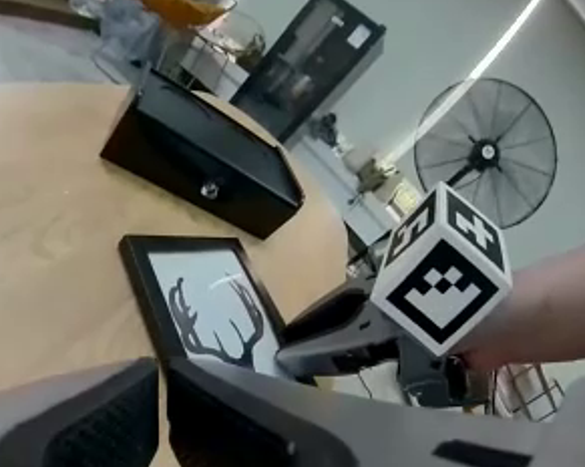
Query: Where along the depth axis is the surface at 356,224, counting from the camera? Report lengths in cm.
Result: 245.2 centimeters
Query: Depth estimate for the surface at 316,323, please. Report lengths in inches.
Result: 12.3 inches
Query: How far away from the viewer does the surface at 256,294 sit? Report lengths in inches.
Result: 12.6 inches
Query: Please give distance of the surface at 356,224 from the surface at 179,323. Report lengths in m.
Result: 2.307 meters
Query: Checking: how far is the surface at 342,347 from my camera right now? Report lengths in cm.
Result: 24.7 centimeters
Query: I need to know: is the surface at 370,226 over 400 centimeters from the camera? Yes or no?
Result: No
